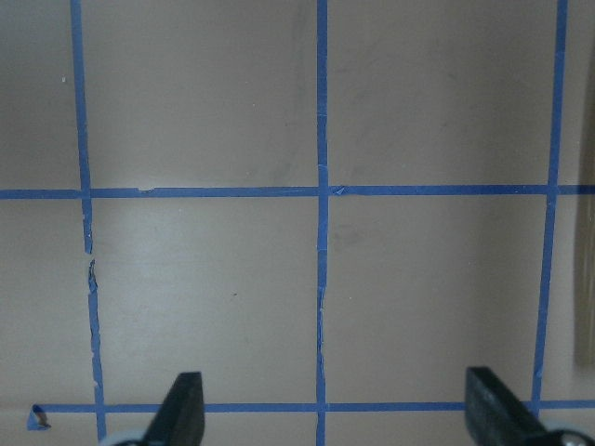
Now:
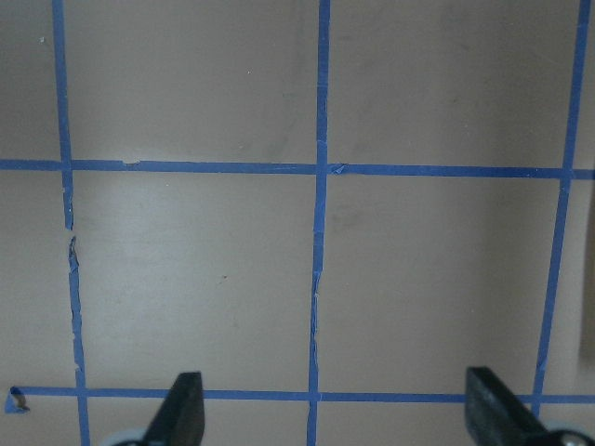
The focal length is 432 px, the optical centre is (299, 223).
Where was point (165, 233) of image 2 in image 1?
[179, 255]
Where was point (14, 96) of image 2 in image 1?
[38, 131]
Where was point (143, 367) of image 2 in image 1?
[159, 383]
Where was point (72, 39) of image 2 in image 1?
[91, 78]
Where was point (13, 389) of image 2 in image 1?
[35, 407]
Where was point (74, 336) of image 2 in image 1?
[93, 355]
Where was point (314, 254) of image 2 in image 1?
[318, 270]
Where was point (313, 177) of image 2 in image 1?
[316, 198]
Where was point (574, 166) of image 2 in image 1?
[558, 183]
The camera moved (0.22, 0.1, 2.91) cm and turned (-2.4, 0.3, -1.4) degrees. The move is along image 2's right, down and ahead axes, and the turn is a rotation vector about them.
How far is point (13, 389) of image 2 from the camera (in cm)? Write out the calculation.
Same point in image 1: (35, 407)
Lens distortion: small
Corrected for the turn = (35, 407) rotated by (2.4, -0.3, 1.4) degrees = (32, 380)
Shift in x = 32 - 13 = 19 px
Pixels from centre = 32 - 299 = -267 px
Depth = (focal length × move right - pixels from centre × move ahead) / shift = (432 × 0.22 - (-267) × 2.91) / 19 = (95.04 - (-776.97)) / 19 = 872.01 / 19 = 45.9 cm
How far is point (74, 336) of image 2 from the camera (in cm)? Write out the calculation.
Same point in image 1: (93, 355)
Lens distortion: small
Corrected for the turn = (93, 355) rotated by (2.4, -0.3, 1.4) degrees = (90, 331)
Shift in x = 90 - 74 = 16 px
Pixels from centre = 90 - 299 = -209 px
Depth = (focal length × move right - pixels from centre × move ahead) / shift = (432 × 0.22 - (-209) × 2.91) / 16 = (95.04 - (-608.19)) / 16 = 703.23 / 16 = 44.0 cm
